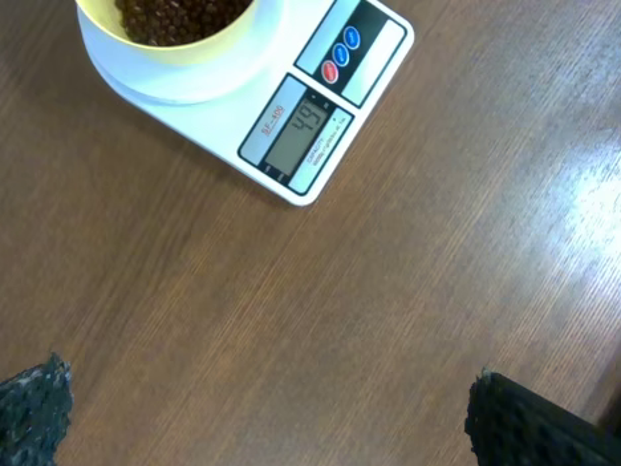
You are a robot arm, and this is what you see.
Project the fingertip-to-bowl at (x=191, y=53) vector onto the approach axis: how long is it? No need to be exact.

20 cm

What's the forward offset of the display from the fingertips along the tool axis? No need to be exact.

23 cm

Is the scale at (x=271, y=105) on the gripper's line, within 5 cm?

yes

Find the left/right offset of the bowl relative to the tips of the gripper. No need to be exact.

left 5 cm

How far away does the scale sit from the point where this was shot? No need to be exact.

29 cm

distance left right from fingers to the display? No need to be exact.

right 2 cm

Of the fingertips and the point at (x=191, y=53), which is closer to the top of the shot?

the point at (x=191, y=53)

